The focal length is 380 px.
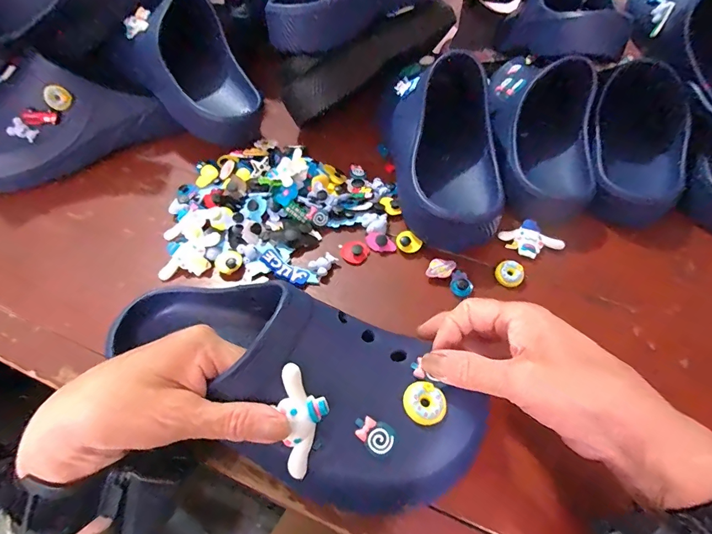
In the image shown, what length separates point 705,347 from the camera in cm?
29.8

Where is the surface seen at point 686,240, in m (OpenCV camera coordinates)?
(0.316, -0.025, 0.364)

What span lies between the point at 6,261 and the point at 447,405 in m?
0.433

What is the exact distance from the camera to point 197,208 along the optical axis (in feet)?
1.255

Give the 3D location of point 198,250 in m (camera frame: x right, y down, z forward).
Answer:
(-0.146, -0.015, 0.354)

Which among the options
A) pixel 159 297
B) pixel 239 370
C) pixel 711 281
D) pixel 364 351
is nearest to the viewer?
pixel 239 370

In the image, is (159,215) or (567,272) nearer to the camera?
(567,272)

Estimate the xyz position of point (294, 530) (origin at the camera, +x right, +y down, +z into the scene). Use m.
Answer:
(-0.080, 0.342, 0.495)

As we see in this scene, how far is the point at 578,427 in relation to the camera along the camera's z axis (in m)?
0.186

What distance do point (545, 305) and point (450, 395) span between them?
0.489ft

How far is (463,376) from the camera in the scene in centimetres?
21.1

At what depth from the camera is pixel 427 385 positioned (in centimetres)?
22.5

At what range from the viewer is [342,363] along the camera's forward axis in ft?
0.746

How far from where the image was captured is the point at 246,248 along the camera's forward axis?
14.11 inches

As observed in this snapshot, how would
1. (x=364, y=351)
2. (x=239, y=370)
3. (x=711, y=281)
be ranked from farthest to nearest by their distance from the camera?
(x=711, y=281) > (x=364, y=351) > (x=239, y=370)

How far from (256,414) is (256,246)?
188 mm

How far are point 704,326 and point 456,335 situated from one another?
0.229 meters

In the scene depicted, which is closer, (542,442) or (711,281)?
(542,442)

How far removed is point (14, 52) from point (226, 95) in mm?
210

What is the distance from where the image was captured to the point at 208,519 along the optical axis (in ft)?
1.688

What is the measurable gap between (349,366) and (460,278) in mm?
155

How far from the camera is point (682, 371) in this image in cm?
28.0

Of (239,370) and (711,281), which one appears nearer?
(239,370)
